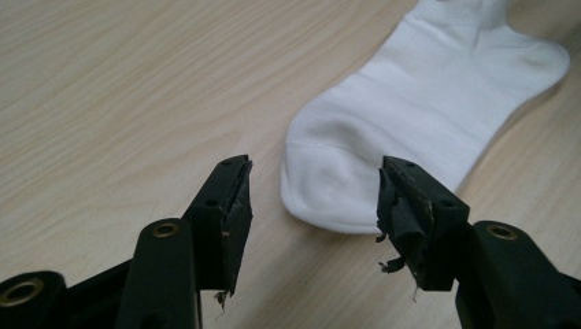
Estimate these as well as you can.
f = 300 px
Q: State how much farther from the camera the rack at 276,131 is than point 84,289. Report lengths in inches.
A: I can't see the rack here.
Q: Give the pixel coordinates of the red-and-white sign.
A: I can't tell, because I don't see any red-and-white sign.
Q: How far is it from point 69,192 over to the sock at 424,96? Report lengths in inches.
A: It comes to 8 inches.
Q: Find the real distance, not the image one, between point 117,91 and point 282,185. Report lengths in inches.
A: approx 5 inches
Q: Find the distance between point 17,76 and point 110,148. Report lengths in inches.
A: Just about 4 inches.
